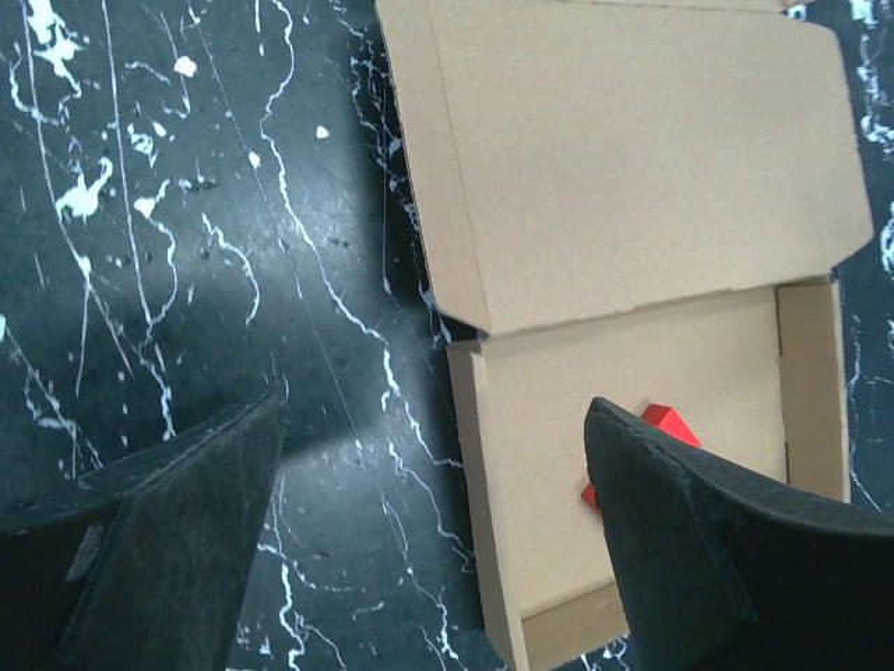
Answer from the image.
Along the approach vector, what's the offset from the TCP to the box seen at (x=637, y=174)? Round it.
Roughly 12 centimeters ahead of the tips.
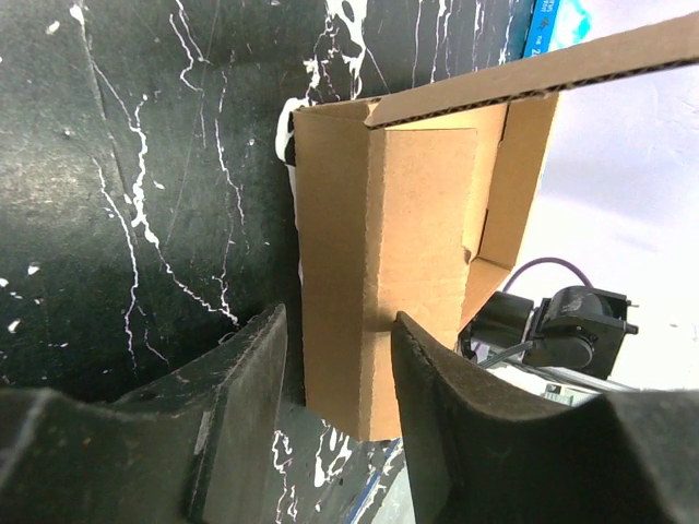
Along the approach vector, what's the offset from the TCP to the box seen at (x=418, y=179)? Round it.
Roughly 2 centimeters ahead of the tips.
